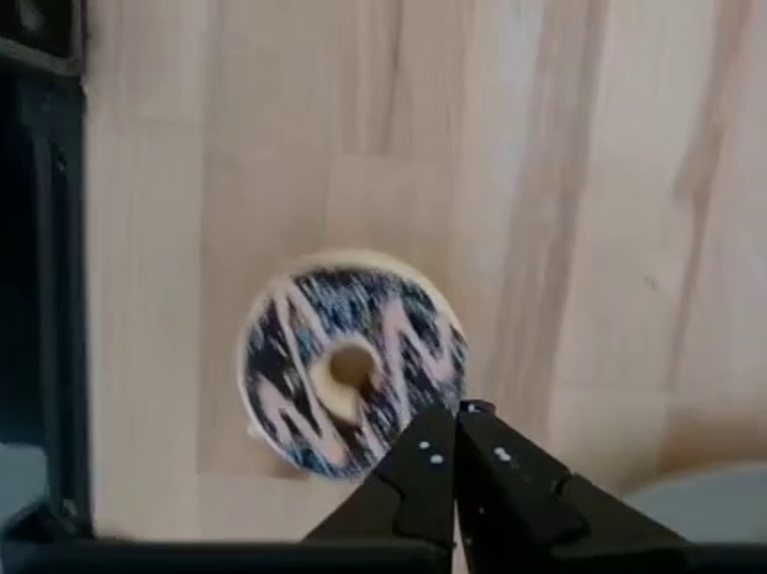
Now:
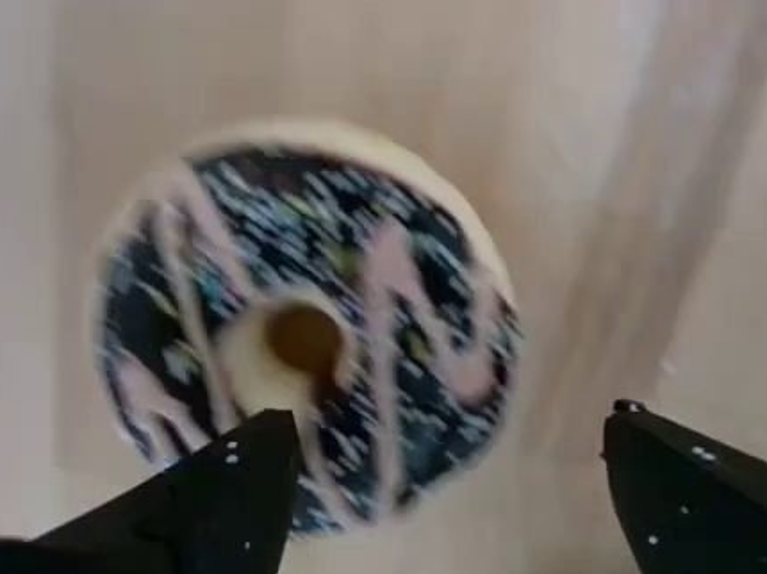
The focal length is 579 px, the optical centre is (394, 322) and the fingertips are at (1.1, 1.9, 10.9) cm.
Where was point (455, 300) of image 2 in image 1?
[429, 331]
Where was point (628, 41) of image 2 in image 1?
[503, 190]
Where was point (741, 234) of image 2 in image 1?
[582, 281]
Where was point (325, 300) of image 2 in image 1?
[364, 339]
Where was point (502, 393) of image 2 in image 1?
[460, 376]
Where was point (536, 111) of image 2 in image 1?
[461, 228]
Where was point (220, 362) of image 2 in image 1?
[310, 379]
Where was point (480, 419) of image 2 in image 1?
[450, 391]
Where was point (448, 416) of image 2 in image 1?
[433, 391]
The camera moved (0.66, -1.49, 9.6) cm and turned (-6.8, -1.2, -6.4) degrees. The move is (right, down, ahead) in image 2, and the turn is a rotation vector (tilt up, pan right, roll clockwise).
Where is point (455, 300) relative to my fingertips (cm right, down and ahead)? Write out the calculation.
Match in image 1: (429, 331)
Lens distortion: small
Corrected for the turn = (429, 331) rotated by (6.8, 1.2, 6.4) degrees = (444, 267)
Disparity in y = 267 - 300 = -33 px
Pixels from centre = 267 - 322 = -55 px
Depth = (focal length · move down - pixels from centre · move ahead) / disparity = (579 · (-1.49) - (-55) · 9.6) / (-33) = (-862.71 - (-528)) / (-33) = -334.71 / (-33) = 10.1 cm
Right of the camera = (x - centre x) · depth / focal length = (455 - 394) · 10.1 / 579 = 1.1 cm
Down from the camera = (y - centre y) · depth / focal length = (300 - 322) · 10.1 / 579 = -0.4 cm
Offset = (right, down, depth) - fingertips = (1.1, -0.4, 10.1) - (1.1, 1.9, 10.9) = (0.0, -2.3, -0.8) cm
Between the fingers? no
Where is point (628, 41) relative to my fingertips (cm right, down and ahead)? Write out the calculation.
Match in image 1: (503, 190)
Lens distortion: small
Corrected for the turn = (503, 190) rotated by (6.8, 1.2, 6.4) degrees = (538, 129)
Disparity in x = 538 - 628 = -90 px
Pixels from centre = 538 - 394 = 144 px
Depth = (focal length · move right - pixels from centre · move ahead) / disparity = (579 · 0.66 - 144 · 9.6) / (-90) = (382.14 - 1382.4) / (-90) = -1000.26 / (-90) = 11.1 cm
Right of the camera = (x - centre x) · depth / focal length = (628 - 394) · 11.1 / 579 = 4.5 cm
Down from the camera = (y - centre y) · depth / focal length = (41 - 322) · 11.1 / 579 = -5.4 cm
Offset = (right, down, depth) - fingertips = (4.5, -5.4, 11.1) - (1.1, 1.9, 10.9) = (3.4, -7.3, 0.2) cm
Between the fingers? no
